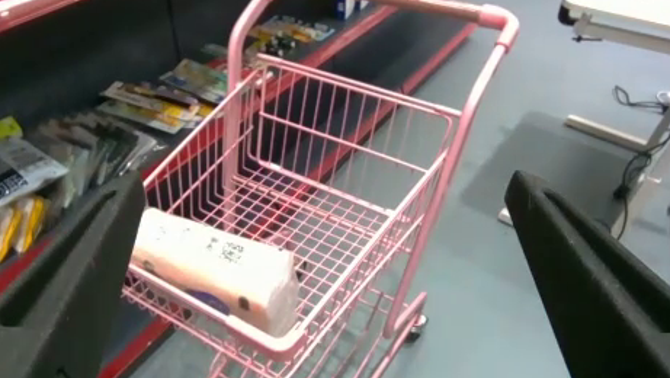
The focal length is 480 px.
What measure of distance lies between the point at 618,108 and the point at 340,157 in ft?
4.512

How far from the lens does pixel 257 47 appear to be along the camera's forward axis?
1.435m

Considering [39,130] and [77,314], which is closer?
[77,314]

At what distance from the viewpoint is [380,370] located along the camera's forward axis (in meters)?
1.148

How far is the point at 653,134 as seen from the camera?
6.545 ft

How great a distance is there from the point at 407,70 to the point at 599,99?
92.9 cm

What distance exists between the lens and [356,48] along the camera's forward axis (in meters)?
1.983

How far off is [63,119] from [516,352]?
1.326 m

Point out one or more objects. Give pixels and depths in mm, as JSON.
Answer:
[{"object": "pack", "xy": [212, 271], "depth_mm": 510}]

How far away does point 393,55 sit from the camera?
212.4cm

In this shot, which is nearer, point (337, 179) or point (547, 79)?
point (337, 179)

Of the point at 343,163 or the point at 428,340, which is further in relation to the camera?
the point at 343,163

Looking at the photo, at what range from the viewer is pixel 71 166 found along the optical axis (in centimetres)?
92.4

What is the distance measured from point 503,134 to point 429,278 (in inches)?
34.12

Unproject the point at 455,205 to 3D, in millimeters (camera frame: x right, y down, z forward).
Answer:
(418, 63, 1774)

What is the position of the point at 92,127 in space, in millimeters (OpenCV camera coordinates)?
(-558, -141, 1049)

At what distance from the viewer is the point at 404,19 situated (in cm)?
224.7

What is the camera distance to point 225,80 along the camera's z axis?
127.7 centimetres
